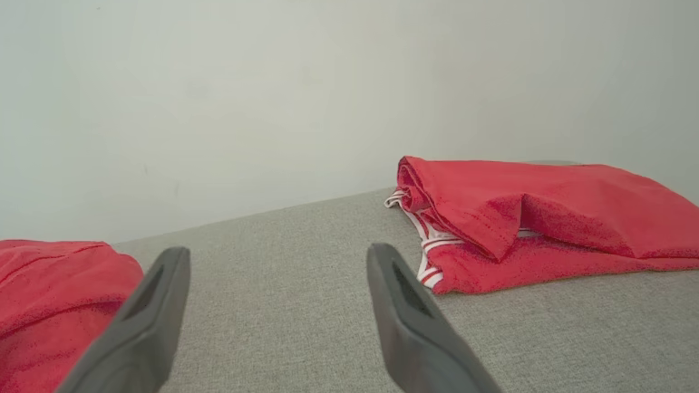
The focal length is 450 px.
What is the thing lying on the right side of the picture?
A folded red garment or cloth

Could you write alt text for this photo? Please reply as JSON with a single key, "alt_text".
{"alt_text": "Two gripper fingers above a grey surface with red fabric on the left and right, against a pale wall."}

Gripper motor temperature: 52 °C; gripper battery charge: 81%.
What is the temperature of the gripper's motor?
The gripper's motor temperature is 52 °C.

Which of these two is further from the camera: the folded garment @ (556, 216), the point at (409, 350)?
Between the folded garment @ (556, 216) and the point at (409, 350), the more distant from the lens is the folded garment @ (556, 216).

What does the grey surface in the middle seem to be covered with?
It seems to be covered with a woven grey fabric.

